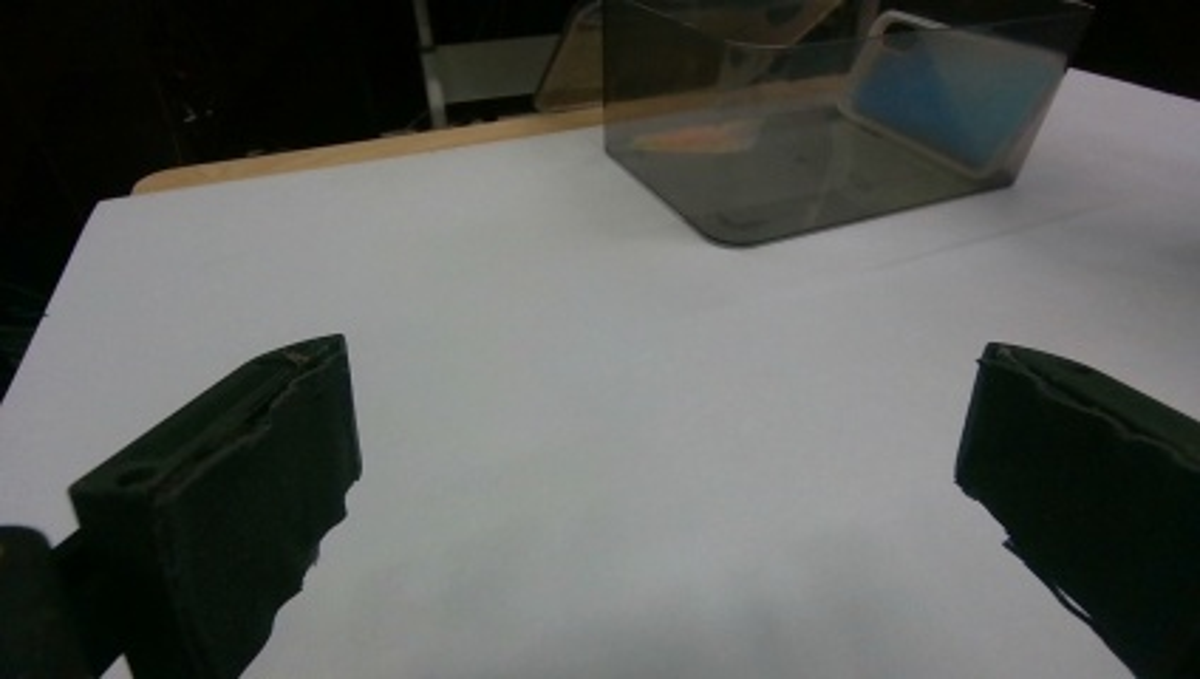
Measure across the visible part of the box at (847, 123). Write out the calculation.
Physical span: about 25.5 cm
Endpoints: (604, 123), (1040, 123)
Apparent span = 1040 - 604 = 436 px
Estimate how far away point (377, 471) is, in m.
0.204
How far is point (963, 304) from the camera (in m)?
0.279
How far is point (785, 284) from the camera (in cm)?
29.1
